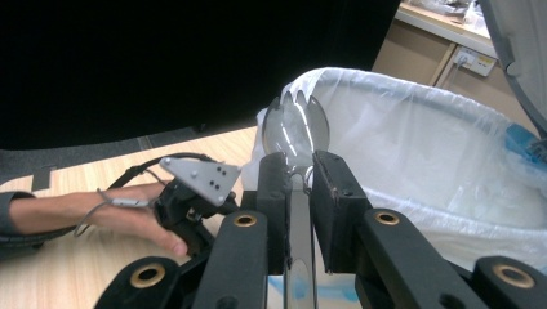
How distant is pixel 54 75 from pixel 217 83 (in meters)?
0.61

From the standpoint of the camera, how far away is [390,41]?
173.5 cm

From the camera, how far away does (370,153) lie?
33.8cm

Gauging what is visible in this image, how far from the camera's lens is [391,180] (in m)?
0.34

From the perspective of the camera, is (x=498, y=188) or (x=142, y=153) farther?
(x=142, y=153)

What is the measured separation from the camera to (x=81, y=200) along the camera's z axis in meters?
0.30

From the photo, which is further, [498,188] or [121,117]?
[121,117]

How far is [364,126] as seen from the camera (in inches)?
12.69

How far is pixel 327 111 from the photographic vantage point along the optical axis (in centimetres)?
31.1

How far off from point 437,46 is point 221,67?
1150 mm

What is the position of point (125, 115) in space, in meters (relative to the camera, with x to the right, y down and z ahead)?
(-0.632, -0.168, 1.199)

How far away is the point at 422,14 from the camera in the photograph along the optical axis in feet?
5.03

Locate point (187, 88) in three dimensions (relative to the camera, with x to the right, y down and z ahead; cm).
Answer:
(-38.3, -29.8, 125.9)

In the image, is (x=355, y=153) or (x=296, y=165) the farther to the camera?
(x=355, y=153)

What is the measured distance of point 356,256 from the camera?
7.7 cm

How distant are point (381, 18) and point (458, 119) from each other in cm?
141.7

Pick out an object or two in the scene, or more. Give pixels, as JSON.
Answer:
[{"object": "clear plastic spork", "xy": [296, 126]}]

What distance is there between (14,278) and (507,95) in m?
1.69
